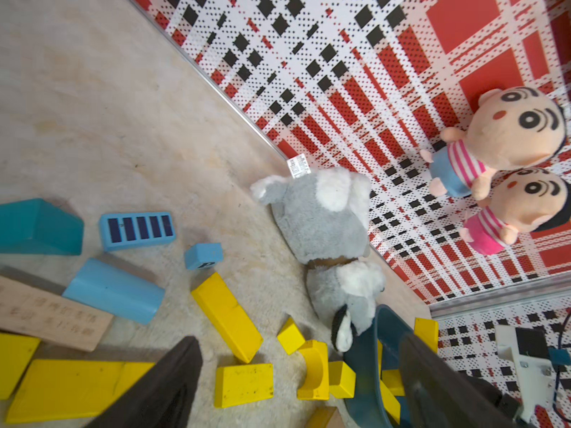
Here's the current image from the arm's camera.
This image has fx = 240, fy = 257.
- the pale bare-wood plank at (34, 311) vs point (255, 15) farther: Point (255, 15).
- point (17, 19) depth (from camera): 25 centimetres.
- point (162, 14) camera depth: 41 centimetres.
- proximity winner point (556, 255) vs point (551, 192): Point (551, 192).
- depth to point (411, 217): 59 centimetres.
